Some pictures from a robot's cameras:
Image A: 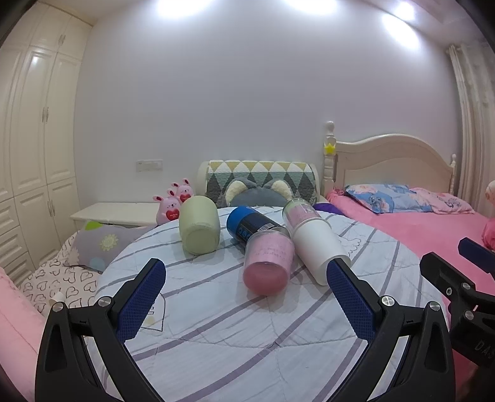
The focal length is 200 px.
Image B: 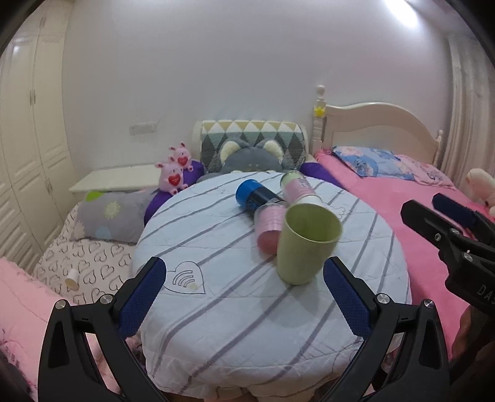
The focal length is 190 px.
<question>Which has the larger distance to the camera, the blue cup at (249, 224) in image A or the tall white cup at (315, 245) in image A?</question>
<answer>The blue cup.</answer>
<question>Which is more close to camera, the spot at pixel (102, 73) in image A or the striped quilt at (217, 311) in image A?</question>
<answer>The striped quilt at (217, 311) in image A.</answer>
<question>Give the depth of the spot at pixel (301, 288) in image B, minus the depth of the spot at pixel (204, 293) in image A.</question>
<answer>36 millimetres.</answer>
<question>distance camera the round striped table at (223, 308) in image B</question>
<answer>219 millimetres.</answer>
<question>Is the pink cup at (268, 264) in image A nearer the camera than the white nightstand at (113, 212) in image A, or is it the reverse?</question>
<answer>The pink cup.</answer>
